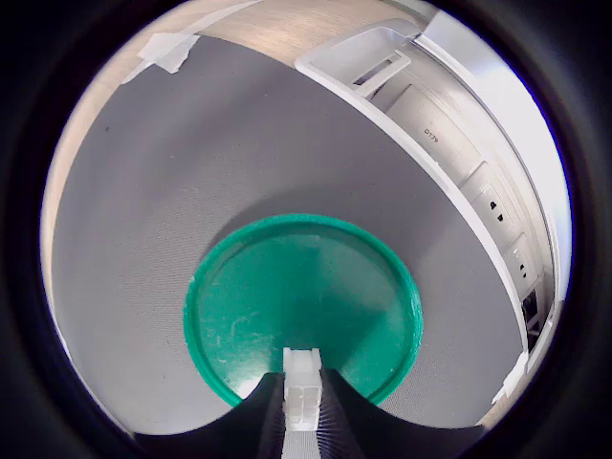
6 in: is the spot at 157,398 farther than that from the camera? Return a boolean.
False

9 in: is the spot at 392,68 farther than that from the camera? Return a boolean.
False

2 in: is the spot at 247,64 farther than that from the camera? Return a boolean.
True

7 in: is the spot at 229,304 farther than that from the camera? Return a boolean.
False

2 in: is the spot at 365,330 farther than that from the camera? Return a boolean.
True

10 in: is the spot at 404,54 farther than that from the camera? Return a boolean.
False

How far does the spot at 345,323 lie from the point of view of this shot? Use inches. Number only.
3.4

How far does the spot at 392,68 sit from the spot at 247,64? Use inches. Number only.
2.8

